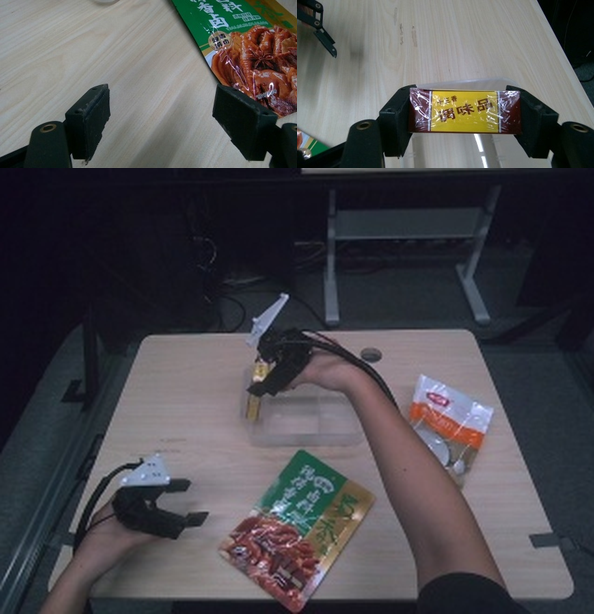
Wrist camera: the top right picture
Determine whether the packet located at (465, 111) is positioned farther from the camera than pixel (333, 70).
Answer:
no
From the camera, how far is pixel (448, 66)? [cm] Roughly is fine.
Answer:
28 centimeters
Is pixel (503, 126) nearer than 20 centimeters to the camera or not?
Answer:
yes
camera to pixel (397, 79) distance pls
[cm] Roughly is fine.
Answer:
26 centimeters
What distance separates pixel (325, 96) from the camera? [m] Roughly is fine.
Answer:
0.23 meters
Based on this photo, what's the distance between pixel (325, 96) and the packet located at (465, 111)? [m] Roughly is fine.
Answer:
0.25 meters
